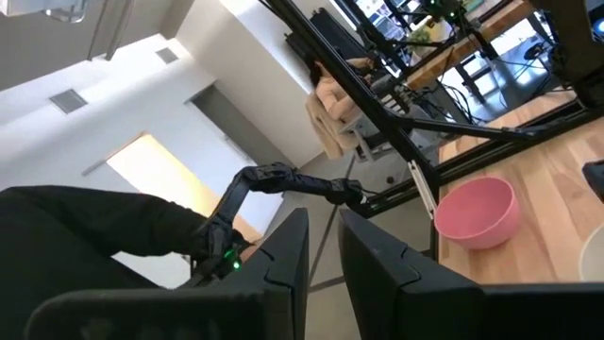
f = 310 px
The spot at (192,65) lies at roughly 489.4 cm from the camera.
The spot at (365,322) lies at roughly 8.2 cm from the camera.
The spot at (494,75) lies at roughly 266.7 cm from the camera.
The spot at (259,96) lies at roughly 499.1 cm from the camera.
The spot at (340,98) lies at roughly 217.5 cm from the camera.
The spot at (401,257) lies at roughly 7.1 cm from the camera.
